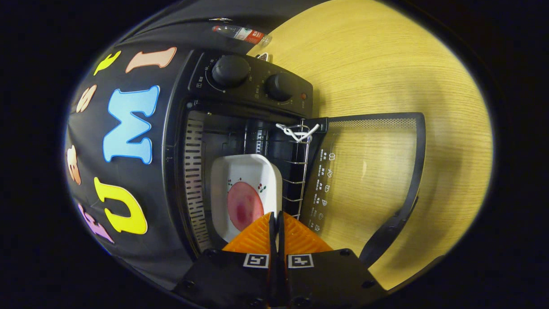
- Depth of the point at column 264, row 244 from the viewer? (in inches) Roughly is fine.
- 3 inches.
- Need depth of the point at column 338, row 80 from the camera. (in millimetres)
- 170 millimetres.
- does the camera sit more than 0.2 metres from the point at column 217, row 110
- No.
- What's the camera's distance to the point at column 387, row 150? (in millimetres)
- 123 millimetres.
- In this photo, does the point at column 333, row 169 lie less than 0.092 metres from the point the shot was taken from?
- No.
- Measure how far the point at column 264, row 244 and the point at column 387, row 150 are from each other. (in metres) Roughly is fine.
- 0.15 metres.
